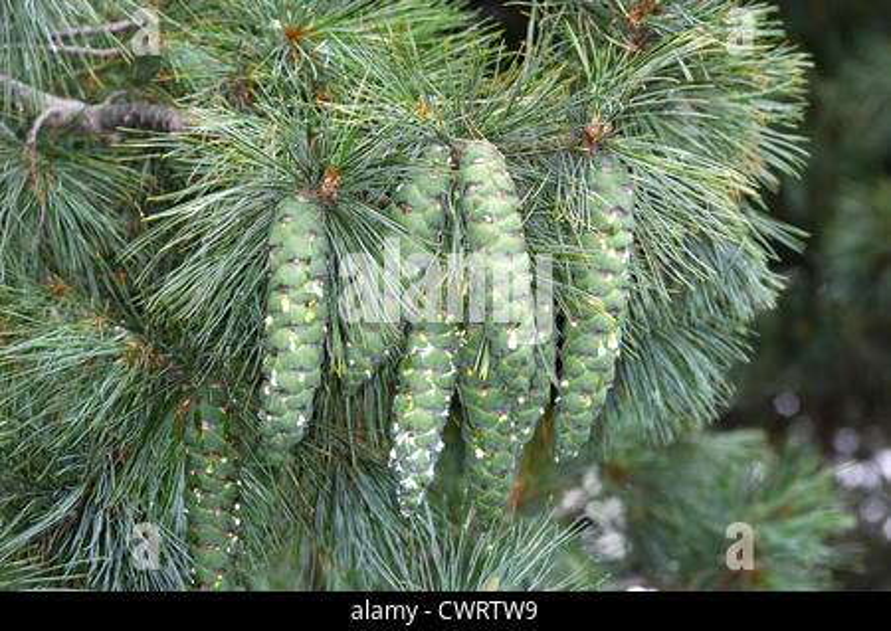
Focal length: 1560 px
Query: Roughly how far is the cluster of pine cones at 452,343 from the long cylindrical cone at 598,303 in the actual scene? Answer in cm. Number only.
Result: 7.2
Query: Roughly how far is point 54,240 from point 115,436 in the actual scene? Answer in cm. Number only.
Result: 14.3
Query: Roughly how far is point 371,307 from point 418,471 in the actual scene? Answer in cm. Number only.
Result: 8.1
Query: How far is the long cylindrical cone at 598,303 from me, looking through this camera? Answer in cm. Number only.
Result: 73.8
Query: If you measured from the camera, how much farther would point 115,436 be than point 418,471? Answer in cm. Number only.
Result: 11.1
Query: How far back from the lens is the cluster of pine cones? Answer in cm. Number only.
Result: 73.1
